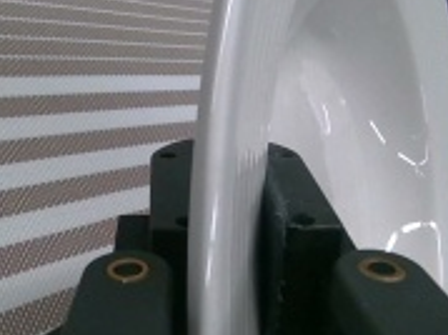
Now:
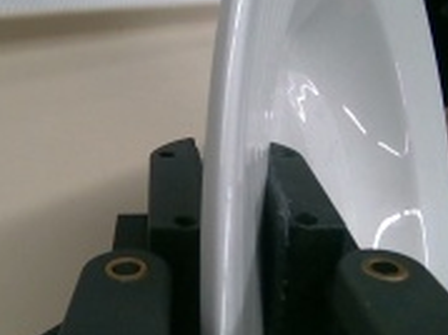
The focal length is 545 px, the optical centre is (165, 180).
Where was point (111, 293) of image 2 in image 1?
on the gripper
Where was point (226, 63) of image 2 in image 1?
moved
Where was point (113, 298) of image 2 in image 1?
on the gripper
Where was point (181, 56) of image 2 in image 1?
out of view
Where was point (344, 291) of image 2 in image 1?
on the gripper
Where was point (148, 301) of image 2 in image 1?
on the gripper
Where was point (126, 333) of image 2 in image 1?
on the gripper
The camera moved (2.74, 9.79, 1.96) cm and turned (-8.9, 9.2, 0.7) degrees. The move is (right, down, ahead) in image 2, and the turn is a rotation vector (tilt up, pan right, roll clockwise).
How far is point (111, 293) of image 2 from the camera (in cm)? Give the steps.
Same point in image 1: it moves with the camera, so can't triangulate
Estimated depth ~ 7.2 cm
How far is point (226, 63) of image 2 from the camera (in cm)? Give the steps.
Same point in image 1: it moved, so can't triangulate
Estimated depth ~ 7.8 cm
